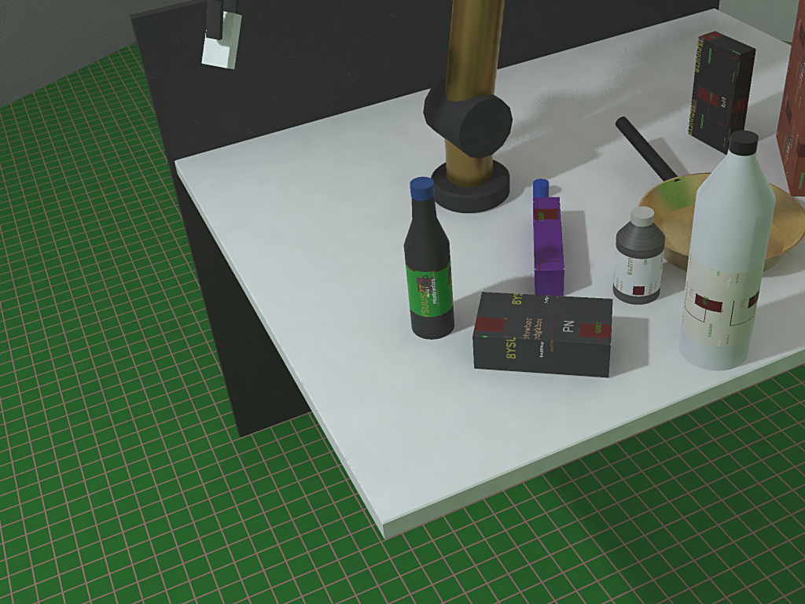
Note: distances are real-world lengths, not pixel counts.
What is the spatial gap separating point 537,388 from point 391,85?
86.5 centimetres

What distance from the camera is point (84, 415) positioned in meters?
2.344

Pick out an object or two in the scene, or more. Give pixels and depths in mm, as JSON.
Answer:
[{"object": "bottle", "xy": [726, 259], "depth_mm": 1150}, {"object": "cylinder", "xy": [541, 188], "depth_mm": 1590}]

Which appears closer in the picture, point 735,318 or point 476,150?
point 735,318

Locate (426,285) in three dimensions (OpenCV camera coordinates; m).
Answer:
(0.031, -0.022, 1.291)

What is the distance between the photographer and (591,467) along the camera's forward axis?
208.9 cm

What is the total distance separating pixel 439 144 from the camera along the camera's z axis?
5.822ft

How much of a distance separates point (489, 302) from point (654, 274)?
234mm

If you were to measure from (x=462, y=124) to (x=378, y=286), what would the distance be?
0.907 feet

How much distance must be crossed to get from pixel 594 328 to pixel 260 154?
2.630 feet

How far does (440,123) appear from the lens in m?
1.530

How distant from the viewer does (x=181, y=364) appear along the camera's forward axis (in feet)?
8.081

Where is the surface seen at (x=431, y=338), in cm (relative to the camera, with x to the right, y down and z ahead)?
(4.0, 5.0, 134.8)

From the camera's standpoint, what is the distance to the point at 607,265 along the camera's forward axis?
1.449 metres

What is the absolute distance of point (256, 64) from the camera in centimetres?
177.2

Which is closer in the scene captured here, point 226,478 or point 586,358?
point 586,358

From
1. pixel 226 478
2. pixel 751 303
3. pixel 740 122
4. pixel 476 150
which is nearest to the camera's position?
pixel 751 303

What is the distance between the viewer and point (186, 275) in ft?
9.070
